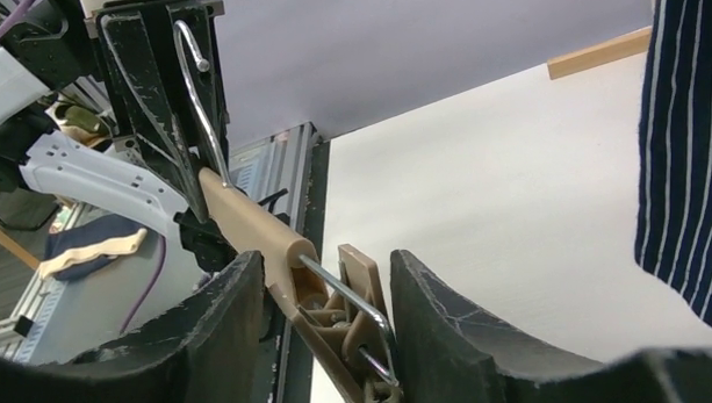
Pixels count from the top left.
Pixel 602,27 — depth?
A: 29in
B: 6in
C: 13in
A
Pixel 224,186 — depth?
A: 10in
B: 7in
A
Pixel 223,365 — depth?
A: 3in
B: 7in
A
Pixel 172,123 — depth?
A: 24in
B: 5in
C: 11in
C
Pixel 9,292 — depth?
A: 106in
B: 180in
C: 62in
A
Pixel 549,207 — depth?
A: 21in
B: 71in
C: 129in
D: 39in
A
